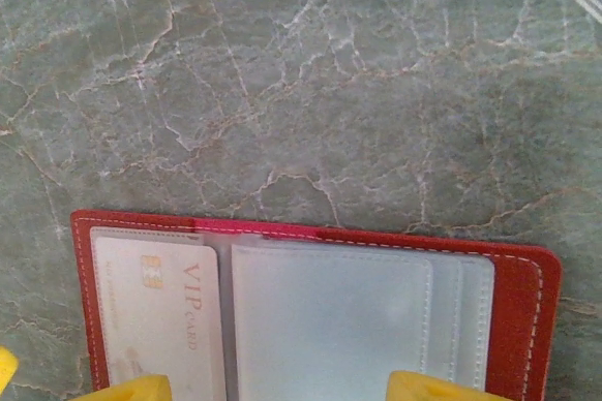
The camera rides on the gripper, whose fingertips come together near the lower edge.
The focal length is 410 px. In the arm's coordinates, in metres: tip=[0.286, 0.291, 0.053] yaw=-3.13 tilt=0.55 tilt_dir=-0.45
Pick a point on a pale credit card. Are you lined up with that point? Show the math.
Pale credit card: at (159, 306)
Going straight down, the gripper lands at: (323, 340)
Gap right in the image ~ -0.059 m
Gap up in the image ~ 0.001 m
Image right, in the arm's axes = (cos(yaw), sin(yaw)) = (cos(-3.13), sin(-3.13)) = (-1.000, -0.012)
Image up, in the arm's axes = (-sin(yaw), cos(yaw)) = (0.012, -1.000)
Move = gap right * image right + gap up * image up = -0.059 * (-1.000, -0.012) + 0.001 * (0.012, -1.000) = (0.059, 0.000) m
Target = tip + move = (0.286, 0.291) + (0.059, 0.000) = (0.345, 0.291) m
Distance to move = sqrt(0.059**2 + 0.000**2) = 0.059 m
Lined up (within 0.02 m)? 0.059 >= 0.02, so no
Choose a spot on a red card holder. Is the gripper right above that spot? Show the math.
Red card holder: at (527, 272)
Going straight down, the gripper lands at: (323, 340)
Gap right in the image ~ 0.048 m
Gap up in the image ~ 0.026 m
Image right, in the arm's axes = (cos(yaw), sin(yaw)) = (cos(-3.13), sin(-3.13)) = (-1.000, -0.012)
Image up, in the arm's axes = (-sin(yaw), cos(yaw)) = (0.012, -1.000)
Move = gap right * image right + gap up * image up = 0.048 * (-1.000, -0.012) + 0.026 * (0.012, -1.000) = (-0.048, -0.027) m
Target = tip + move = (0.286, 0.291) + (-0.048, -0.027) = (0.238, 0.264) m
Distance to move = sqrt((-0.048)**2 + (-0.027)**2) = 0.055 m
Lined up (within 0.02 m)? 0.055 >= 0.02, so no
